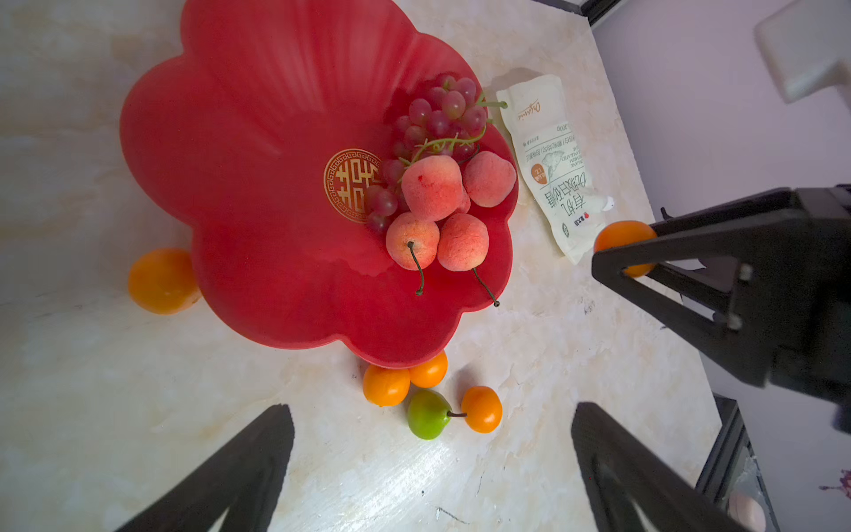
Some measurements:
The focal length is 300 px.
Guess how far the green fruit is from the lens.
8.4 in
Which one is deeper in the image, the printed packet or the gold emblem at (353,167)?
the printed packet
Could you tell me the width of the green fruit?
1.2 in
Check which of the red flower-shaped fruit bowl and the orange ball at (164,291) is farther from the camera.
the red flower-shaped fruit bowl
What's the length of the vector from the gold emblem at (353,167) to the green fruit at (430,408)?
7.2 in
